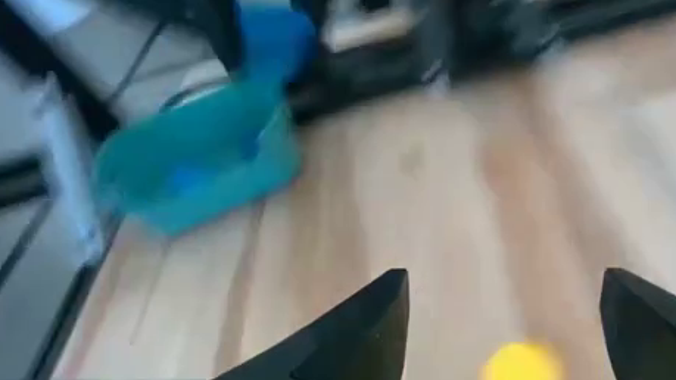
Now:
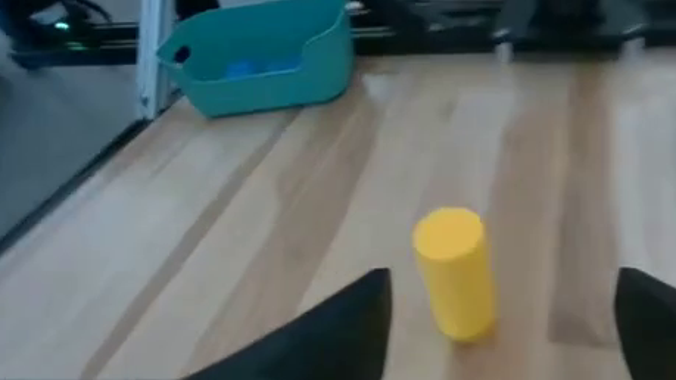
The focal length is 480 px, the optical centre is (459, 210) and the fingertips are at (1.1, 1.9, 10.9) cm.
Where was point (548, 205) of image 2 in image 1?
[553, 224]
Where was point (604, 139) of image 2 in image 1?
[568, 145]
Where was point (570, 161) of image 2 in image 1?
[550, 175]
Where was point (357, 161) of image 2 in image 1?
[354, 235]
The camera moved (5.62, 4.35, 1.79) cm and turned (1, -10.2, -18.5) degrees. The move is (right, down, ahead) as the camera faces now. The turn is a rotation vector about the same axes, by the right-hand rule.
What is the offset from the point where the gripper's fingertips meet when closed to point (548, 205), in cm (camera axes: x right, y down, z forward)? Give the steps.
In image 1: (553, 224)
Lens distortion: small
Corrected for the turn = (553, 224) rotated by (-1, 10.2, 18.5) degrees = (633, 278)
Shift in x = 633 - 548 = 85 px
Pixels from centre = 633 - 459 = 174 px
Depth = (focal length * move right - pixels from centre * move ahead) / shift = (480 * 5.62 - 174 * 1.79) / 85 = (2697.6 - 311.46) / 85 = 2386.14 / 85 = 28.1 cm
Right of the camera = (x - centre x) * depth / focal length = (548 - 459) * 28.1 / 480 = 5.2 cm
Down from the camera = (y - centre y) * depth / focal length = (205 - 210) * 28.1 / 480 = -0.3 cm
From the fingertips = (right, down, depth) - fingertips = (5.2, -0.3, 28.1) - (1.1, 1.9, 10.9) = (4.1, -2.2, 17.2) cm
Would the fingertips close on that exact spot? no
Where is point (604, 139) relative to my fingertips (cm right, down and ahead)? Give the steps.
In image 1: (568, 145)
Lens distortion: small
Corrected for the turn = (568, 145) rotated by (-1, 10.2, 18.5) degrees = (676, 204)
Shift in x = 676 - 604 = 72 px
Pixels from centre = 676 - 459 = 217 px
Depth = (focal length * move right - pixels from centre * move ahead) / shift = (480 * 5.62 - 217 * 1.79) / 72 = (2697.6 - 388.43) / 72 = 2309.17 / 72 = 32.1 cm
Right of the camera = (x - centre x) * depth / focal length = (604 - 459) * 32.1 / 480 = 9.7 cm
Down from the camera = (y - centre y) * depth / focal length = (139 - 210) * 32.1 / 480 = -4.7 cm
From the fingertips = (right, down, depth) - fingertips = (9.7, -4.7, 32.1) - (1.1, 1.9, 10.9) = (8.6, -6.6, 21.2) cm
Would the fingertips close on that exact spot? no
